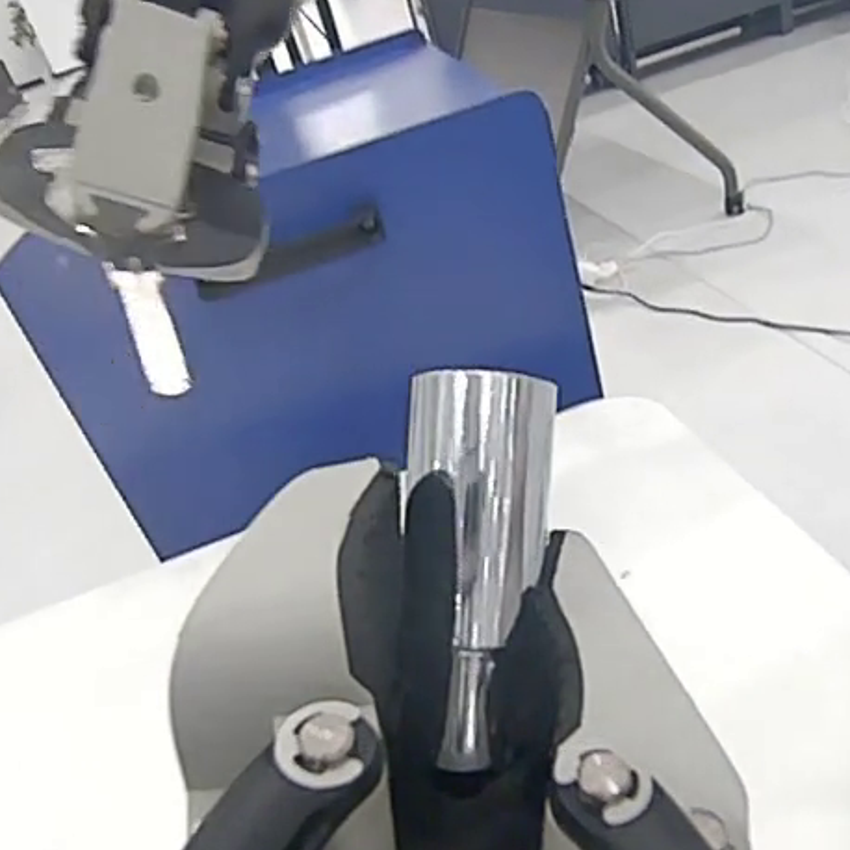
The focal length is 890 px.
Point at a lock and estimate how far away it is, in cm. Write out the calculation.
Location: (476, 435)
Endpoints: (454, 766), (485, 370)
Apparent size = √((485 − 454)² + (766 − 370)²) = 397 px
Real size ≈ 5.4 cm
Depth = focal length × real size / apparent size = 890 × 5.4 / 397 = 12.1 cm
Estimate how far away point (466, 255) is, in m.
0.651
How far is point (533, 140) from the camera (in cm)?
61.7
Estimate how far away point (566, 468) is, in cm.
61.4
